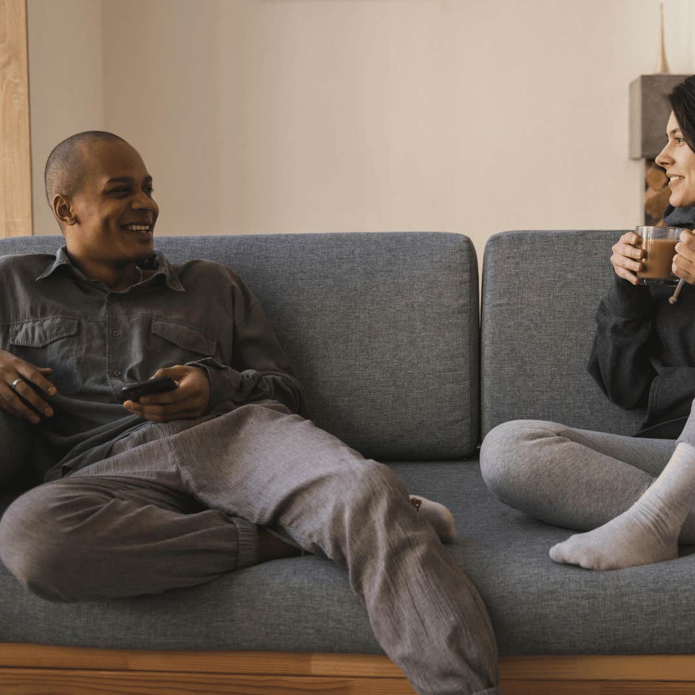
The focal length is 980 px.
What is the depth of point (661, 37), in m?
3.740
